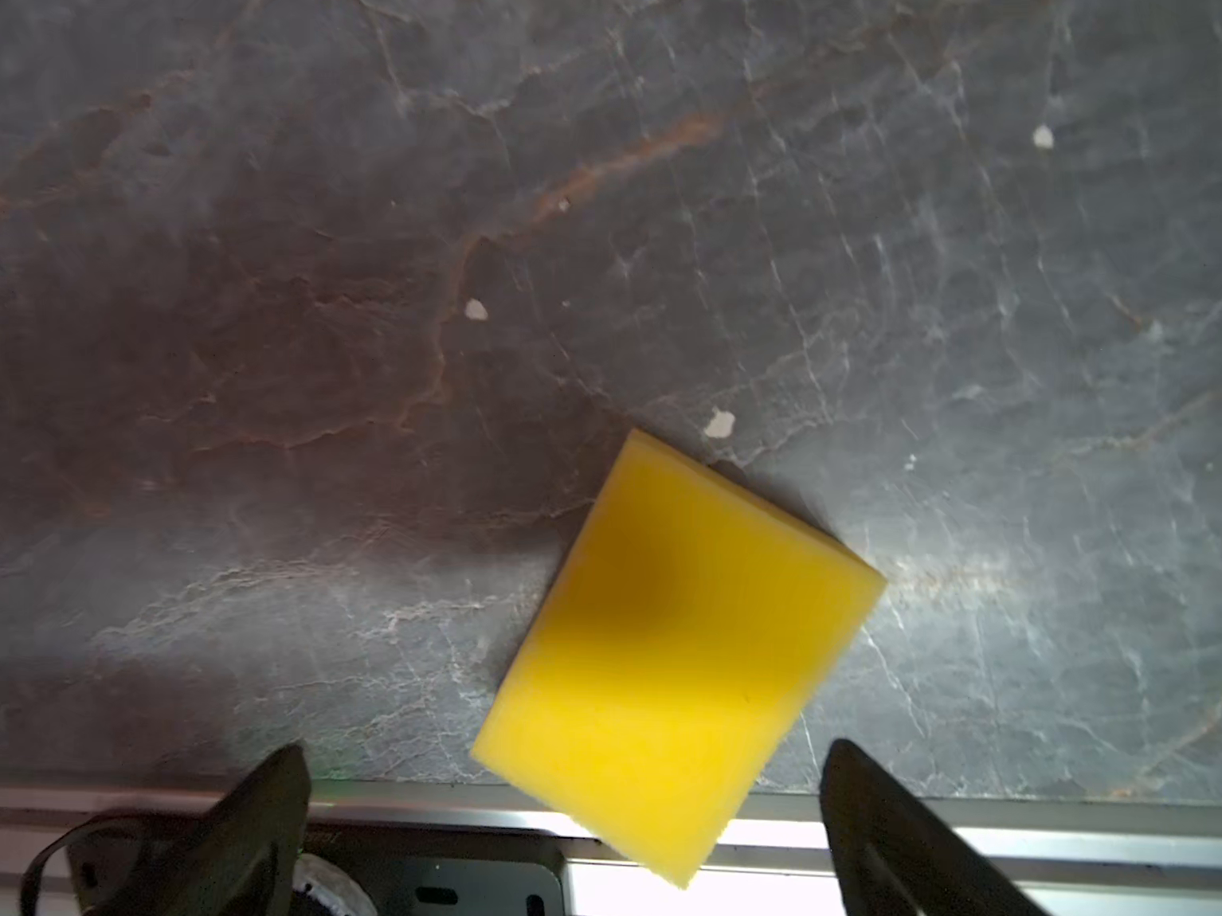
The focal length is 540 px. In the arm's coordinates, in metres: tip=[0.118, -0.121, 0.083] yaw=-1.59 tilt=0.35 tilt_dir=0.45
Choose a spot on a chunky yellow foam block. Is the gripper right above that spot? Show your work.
Chunky yellow foam block: at (705, 608)
Where the gripper would land: (588, 644)
Error right in the picture ≈ 0.029 m
Error up in the picture ≈ 0.011 m
Picture right, in the arm's axes = (cos(yaw), sin(yaw)) = (cos(-1.59), sin(-1.59)) = (-0.019, -1.000)
Picture up, in the arm's axes = (-sin(yaw), cos(yaw)) = (1.000, -0.019)
Move = error right · picture right + error up · picture up = 0.029 · (-0.019, -1.000) + 0.011 · (1.000, -0.019) = (0.010, -0.029) m
Goal = tip + move = (0.118, -0.121) + (0.010, -0.029) = (0.128, -0.150) m
Distance to move = √(0.010² + (-0.029)²) = 0.031 m
Lined up (within 0.02 m)? 0.031 ≥ 0.02, so no
